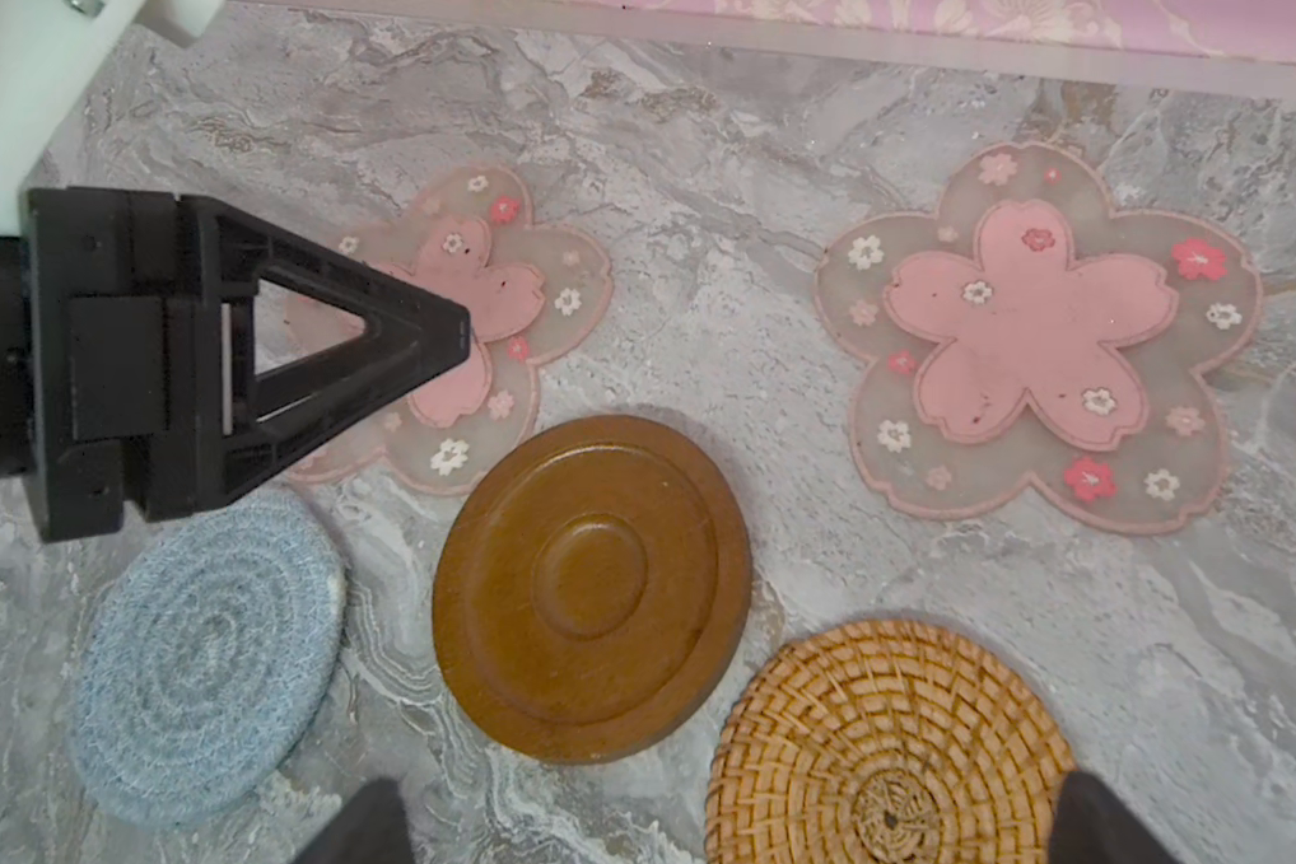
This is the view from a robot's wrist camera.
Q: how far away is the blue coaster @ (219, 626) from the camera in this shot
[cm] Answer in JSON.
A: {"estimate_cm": 31.3}
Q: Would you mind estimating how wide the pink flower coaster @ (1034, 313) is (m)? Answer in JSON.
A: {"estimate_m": 0.142}
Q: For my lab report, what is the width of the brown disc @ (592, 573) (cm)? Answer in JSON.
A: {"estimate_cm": 11.0}
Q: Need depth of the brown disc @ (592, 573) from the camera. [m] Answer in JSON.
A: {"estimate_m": 0.293}
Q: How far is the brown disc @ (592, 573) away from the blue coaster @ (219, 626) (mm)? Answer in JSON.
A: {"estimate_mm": 142}
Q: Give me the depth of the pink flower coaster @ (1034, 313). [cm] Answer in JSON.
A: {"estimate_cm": 31.3}
